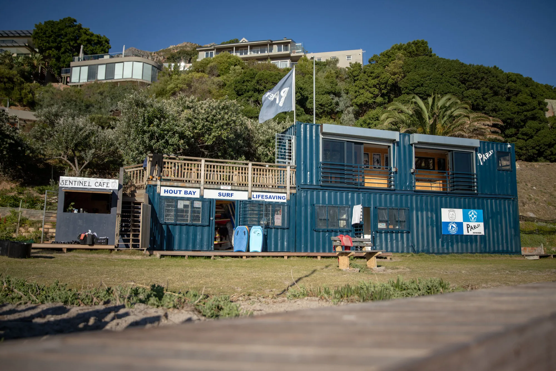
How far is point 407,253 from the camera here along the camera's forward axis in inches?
822

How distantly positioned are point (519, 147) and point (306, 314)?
183ft

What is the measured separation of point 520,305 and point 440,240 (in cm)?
2194

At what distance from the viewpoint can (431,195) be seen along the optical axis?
22391 millimetres

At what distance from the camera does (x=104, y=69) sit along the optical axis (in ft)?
206

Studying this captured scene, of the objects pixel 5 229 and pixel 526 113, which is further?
pixel 526 113

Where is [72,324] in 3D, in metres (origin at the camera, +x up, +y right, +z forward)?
(-1.65, -2.44, 4.71)

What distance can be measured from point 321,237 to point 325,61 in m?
60.3

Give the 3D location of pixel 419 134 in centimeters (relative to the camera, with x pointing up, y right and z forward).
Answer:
(287, 794, 2230)

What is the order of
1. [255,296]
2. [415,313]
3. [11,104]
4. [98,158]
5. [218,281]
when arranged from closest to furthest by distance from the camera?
[415,313], [255,296], [218,281], [98,158], [11,104]

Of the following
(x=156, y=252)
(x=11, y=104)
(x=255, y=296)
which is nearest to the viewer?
(x=255, y=296)

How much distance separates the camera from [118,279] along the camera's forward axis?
355 inches

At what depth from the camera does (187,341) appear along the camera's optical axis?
43.9 inches

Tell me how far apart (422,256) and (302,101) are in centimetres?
3390

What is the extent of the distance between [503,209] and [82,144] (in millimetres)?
31235

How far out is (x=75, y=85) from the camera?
63.1 m

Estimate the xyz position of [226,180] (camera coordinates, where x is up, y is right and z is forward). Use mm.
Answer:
(269, -2544, 19656)

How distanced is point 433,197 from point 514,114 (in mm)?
34046

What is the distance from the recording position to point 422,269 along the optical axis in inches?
537

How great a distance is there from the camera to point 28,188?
98.6 ft

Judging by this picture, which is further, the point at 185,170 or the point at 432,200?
the point at 432,200

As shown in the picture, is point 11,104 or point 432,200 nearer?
point 432,200

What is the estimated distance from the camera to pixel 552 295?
220cm
